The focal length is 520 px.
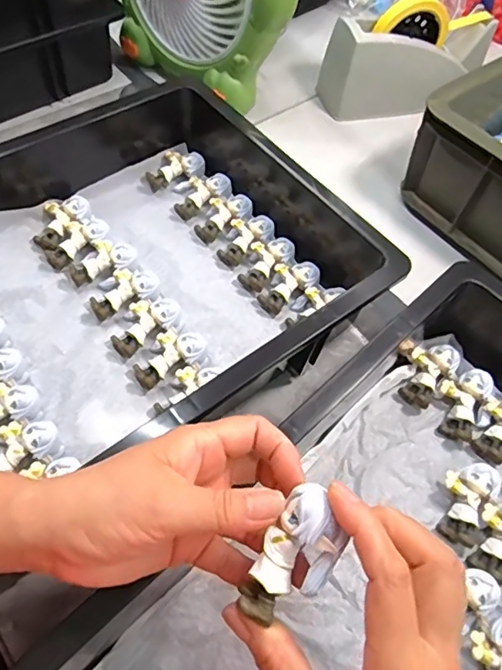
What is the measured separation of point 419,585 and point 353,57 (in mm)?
560

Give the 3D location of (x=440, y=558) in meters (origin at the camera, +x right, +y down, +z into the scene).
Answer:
(0.077, 0.091, 0.215)

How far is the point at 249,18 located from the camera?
52.3 centimetres

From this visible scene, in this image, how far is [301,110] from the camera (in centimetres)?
66.1

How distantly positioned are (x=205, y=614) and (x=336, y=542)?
16.6cm

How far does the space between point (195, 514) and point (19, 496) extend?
7.9 centimetres

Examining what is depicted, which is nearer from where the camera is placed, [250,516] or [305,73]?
[250,516]

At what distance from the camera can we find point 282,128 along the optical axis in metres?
0.634

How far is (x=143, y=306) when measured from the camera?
17.81 inches

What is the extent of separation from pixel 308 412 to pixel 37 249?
32.2 cm

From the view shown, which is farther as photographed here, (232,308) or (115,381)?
(232,308)

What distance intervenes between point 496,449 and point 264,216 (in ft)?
0.957

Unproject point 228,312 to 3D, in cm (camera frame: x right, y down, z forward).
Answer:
(-2.1, -2.1, 47.3)

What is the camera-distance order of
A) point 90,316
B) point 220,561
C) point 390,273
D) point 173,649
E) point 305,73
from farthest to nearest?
point 305,73 > point 90,316 > point 390,273 > point 173,649 > point 220,561

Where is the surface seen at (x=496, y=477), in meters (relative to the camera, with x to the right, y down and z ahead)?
(0.184, 0.107, 0.397)

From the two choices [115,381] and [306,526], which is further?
[115,381]

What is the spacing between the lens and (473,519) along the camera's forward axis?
38.8 cm

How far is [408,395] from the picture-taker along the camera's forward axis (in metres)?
0.447

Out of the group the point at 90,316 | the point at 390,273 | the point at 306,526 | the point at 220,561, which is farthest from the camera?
the point at 90,316

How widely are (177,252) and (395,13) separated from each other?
0.372 metres

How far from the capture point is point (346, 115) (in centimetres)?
64.6

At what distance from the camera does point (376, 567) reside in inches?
8.27

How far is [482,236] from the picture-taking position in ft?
1.765
